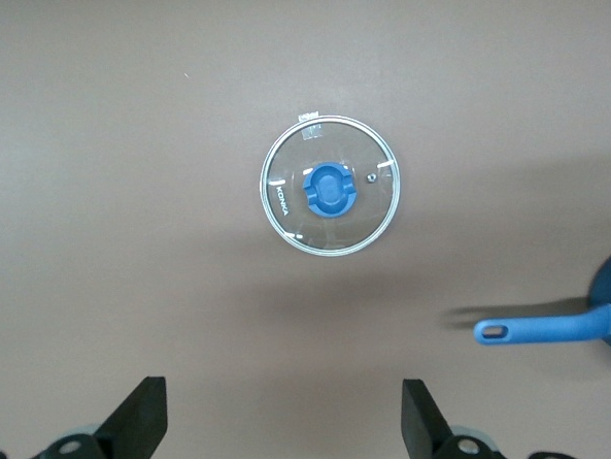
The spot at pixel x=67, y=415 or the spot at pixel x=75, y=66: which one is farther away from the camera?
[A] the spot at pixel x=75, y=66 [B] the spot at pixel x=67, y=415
[B] the spot at pixel x=67, y=415

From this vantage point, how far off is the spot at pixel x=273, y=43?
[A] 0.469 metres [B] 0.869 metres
[A] 0.469 metres

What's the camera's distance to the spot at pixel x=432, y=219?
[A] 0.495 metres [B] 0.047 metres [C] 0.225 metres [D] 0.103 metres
[A] 0.495 metres

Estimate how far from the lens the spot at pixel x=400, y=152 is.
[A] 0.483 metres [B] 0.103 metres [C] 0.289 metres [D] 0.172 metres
[A] 0.483 metres

